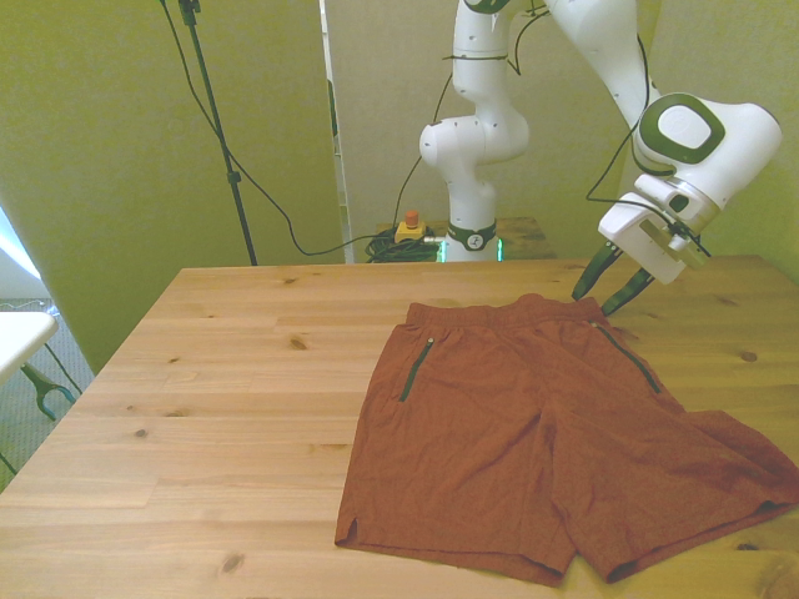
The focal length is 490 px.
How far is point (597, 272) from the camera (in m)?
0.73
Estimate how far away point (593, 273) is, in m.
0.74
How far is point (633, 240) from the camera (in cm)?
70.4
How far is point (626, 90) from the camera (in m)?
0.80
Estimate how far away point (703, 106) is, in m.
0.67
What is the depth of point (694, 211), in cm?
68.0
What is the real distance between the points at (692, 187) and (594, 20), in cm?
28.5
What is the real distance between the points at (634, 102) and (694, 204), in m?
0.23
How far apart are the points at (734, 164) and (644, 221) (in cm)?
13.2
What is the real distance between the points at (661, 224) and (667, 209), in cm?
3.1
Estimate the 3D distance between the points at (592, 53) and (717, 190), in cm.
29.0
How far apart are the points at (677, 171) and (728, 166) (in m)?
0.06
